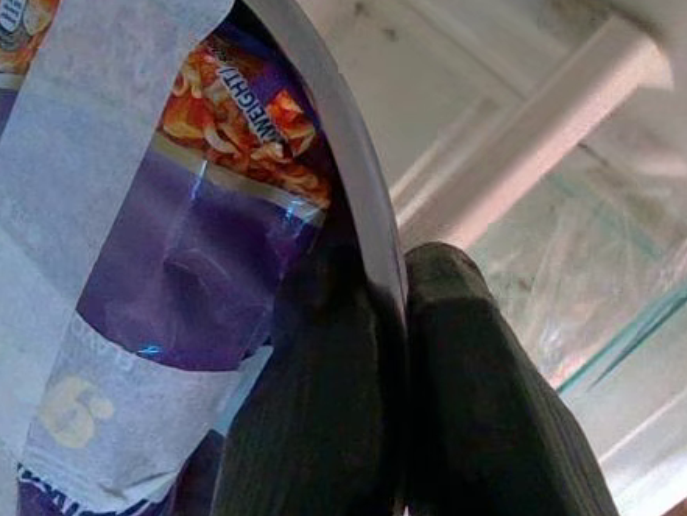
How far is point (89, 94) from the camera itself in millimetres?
99

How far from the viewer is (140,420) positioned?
4.23 inches

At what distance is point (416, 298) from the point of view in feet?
0.275

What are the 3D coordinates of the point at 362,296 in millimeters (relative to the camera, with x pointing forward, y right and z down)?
(80, 2, 5)

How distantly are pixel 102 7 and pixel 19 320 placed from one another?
0.057m

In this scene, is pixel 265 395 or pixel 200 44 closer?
pixel 265 395

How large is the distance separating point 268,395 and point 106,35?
65mm

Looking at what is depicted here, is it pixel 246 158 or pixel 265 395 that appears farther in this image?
pixel 246 158

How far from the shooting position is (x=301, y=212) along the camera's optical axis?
97 mm

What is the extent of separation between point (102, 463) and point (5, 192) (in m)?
0.052

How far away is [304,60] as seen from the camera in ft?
0.287

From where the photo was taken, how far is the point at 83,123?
0.101m

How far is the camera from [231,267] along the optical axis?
0.329 ft

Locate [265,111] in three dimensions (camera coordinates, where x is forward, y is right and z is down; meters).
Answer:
(0.094, -0.012, -0.022)

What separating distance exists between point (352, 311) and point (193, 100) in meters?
0.042

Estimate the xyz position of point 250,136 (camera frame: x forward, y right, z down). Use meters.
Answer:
(0.095, -0.014, -0.019)

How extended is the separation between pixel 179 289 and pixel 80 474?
4.1 cm

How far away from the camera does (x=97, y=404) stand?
0.108 m

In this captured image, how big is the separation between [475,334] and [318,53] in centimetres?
4.4

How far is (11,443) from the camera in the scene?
11.9 centimetres
